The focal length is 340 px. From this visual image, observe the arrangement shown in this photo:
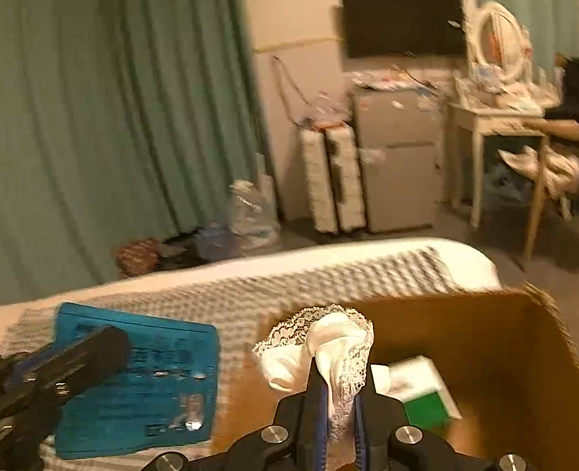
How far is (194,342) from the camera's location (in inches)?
6.80

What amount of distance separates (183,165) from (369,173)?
1269 mm

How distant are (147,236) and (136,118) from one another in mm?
818

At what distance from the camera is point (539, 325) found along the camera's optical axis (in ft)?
0.771

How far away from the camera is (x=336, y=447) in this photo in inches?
3.96

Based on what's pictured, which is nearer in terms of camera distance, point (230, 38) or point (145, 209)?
point (230, 38)

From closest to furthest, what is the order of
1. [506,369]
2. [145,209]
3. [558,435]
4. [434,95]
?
1. [558,435]
2. [506,369]
3. [434,95]
4. [145,209]

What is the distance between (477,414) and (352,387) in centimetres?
29.0

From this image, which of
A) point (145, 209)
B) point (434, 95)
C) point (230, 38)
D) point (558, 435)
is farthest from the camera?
point (145, 209)

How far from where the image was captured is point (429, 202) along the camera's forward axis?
70.93 inches

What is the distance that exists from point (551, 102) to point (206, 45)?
2127mm

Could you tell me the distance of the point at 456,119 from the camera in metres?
1.731

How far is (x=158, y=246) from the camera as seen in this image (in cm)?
213.3

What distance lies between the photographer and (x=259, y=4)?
67.55 inches

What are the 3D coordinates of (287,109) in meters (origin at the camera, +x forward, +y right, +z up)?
(1.995, -0.028, 0.774)

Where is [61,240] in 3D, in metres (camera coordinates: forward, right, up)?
(1.362, -1.096, 0.015)

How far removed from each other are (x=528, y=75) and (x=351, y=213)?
4.813 ft

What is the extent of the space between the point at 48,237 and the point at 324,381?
64.39 inches

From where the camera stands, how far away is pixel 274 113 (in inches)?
79.24

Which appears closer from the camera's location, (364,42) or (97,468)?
(97,468)

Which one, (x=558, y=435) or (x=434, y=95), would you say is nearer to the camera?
(x=558, y=435)

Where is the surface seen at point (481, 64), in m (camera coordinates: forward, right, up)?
(1.598, 1.074, 1.064)

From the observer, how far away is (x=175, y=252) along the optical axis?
2.067 meters
